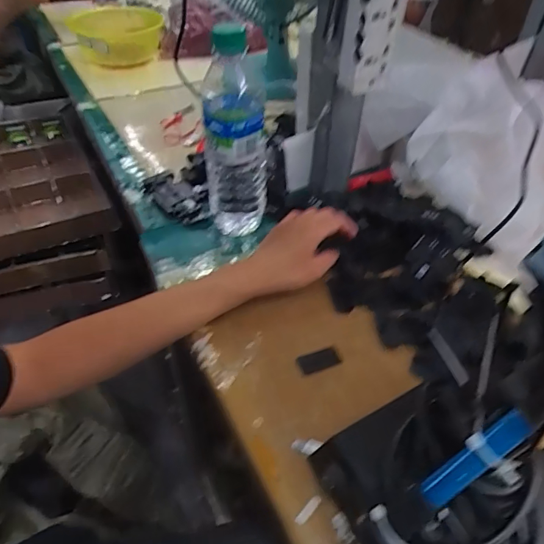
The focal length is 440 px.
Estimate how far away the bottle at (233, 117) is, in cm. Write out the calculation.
Edge pixels: (230, 22), (237, 236)
True size ≈ 23.3 cm
Size in pixels = √((237 − 230)² + (236 − 22)²) = 214 px
Depth = focal length × true size ÷ size in pixels = 440 × 23.3 ÷ 214 = 47.9 cm
